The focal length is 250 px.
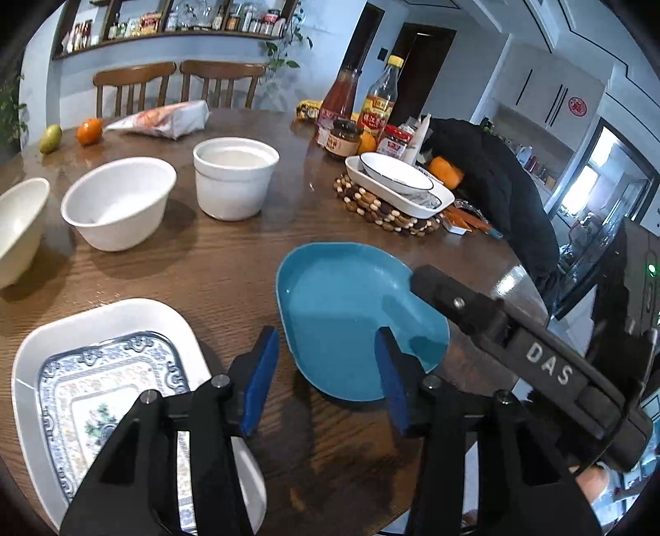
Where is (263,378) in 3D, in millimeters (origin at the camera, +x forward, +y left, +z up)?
(87, 26, -41)

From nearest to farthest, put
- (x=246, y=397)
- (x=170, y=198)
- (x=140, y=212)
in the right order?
(x=246, y=397) → (x=140, y=212) → (x=170, y=198)

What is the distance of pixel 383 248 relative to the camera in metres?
0.28

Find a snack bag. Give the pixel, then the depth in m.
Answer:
(165, 120), 0.291 m

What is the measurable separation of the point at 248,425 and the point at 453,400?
6.4 centimetres

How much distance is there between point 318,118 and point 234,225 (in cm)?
38.5

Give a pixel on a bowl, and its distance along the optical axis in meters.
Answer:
[396, 182], 0.285 meters

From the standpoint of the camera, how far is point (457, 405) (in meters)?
0.06

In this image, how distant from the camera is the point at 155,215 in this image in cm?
16.2

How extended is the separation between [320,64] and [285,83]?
0.797ft

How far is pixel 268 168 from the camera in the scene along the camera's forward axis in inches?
8.00

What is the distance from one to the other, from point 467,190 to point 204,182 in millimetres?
533

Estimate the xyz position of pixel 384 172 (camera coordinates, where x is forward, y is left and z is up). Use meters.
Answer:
(0.344, -0.078, 0.141)

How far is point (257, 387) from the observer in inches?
3.10

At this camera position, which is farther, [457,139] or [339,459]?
[457,139]

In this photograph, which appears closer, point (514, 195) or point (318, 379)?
point (318, 379)

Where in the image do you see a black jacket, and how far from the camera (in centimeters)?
(495, 186), 44.1 centimeters

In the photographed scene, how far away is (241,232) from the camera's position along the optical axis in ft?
0.73

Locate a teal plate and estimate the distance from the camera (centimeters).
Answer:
(351,313), 18.8 centimeters

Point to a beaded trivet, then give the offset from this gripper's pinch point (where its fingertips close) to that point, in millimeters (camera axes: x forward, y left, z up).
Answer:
(384, 210), offset (159, -63, 104)

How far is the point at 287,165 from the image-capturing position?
0.35 m

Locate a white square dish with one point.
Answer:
[107, 318]

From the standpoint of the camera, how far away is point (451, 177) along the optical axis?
0.49 metres
